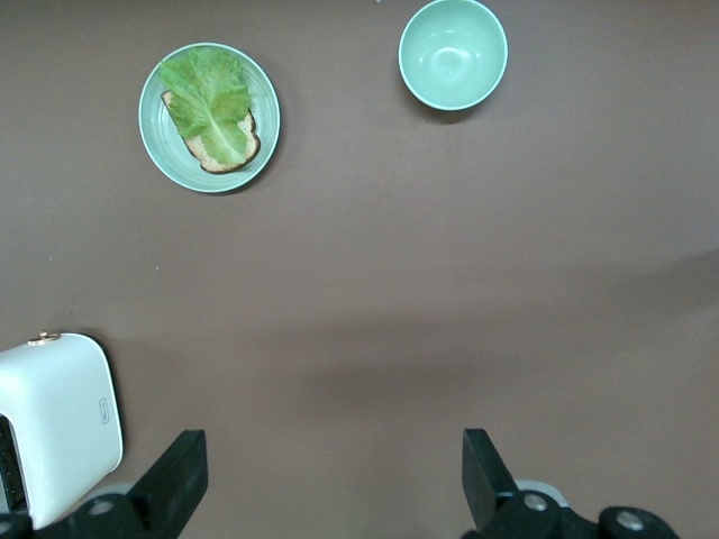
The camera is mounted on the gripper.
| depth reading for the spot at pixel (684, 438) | 643 millimeters |
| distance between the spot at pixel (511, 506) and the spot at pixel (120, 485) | 800 millimeters |
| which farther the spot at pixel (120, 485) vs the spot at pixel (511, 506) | The spot at pixel (120, 485) |
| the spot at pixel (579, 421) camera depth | 649 millimeters |
